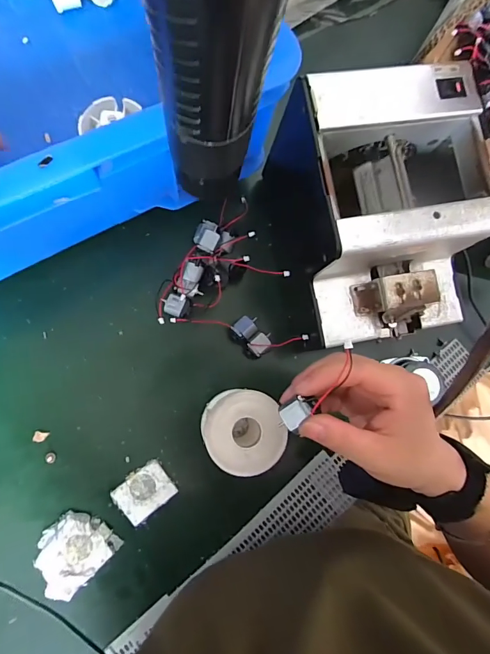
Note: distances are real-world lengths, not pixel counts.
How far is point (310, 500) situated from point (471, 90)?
0.348 meters

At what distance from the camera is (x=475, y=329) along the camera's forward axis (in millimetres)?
408

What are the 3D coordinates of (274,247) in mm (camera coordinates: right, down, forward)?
(29, -78, 393)

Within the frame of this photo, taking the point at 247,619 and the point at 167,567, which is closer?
the point at 247,619

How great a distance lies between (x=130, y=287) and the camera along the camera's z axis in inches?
14.64

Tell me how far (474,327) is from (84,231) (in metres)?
0.387

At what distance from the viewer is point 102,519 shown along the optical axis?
34.1 centimetres

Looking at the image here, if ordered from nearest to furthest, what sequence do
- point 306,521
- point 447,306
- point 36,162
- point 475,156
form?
point 36,162
point 475,156
point 447,306
point 306,521

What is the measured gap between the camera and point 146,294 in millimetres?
372

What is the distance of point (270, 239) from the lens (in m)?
0.393

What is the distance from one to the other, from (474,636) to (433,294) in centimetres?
20.8

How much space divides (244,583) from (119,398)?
179 millimetres

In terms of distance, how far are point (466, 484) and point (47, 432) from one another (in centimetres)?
32.6

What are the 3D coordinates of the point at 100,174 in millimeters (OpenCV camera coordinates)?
(-91, -96, 251)

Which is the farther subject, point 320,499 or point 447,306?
point 320,499

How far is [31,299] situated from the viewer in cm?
35.5

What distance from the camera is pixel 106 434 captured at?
0.352m

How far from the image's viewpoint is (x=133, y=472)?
0.351 m

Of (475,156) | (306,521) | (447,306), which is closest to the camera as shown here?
(475,156)

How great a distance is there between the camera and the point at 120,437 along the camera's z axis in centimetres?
35.4

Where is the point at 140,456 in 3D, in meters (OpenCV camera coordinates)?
(-0.093, 0.115, 0.354)

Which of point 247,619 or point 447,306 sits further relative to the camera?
point 447,306

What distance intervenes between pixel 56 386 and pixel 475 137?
15.00 inches
